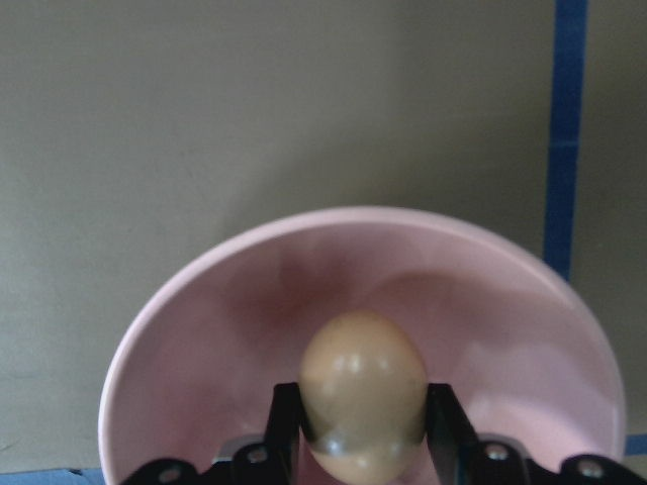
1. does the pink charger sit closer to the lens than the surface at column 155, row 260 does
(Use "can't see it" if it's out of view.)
can't see it
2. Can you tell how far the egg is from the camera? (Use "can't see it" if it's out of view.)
13.6 centimeters.
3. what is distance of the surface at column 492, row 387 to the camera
15.5 centimeters.
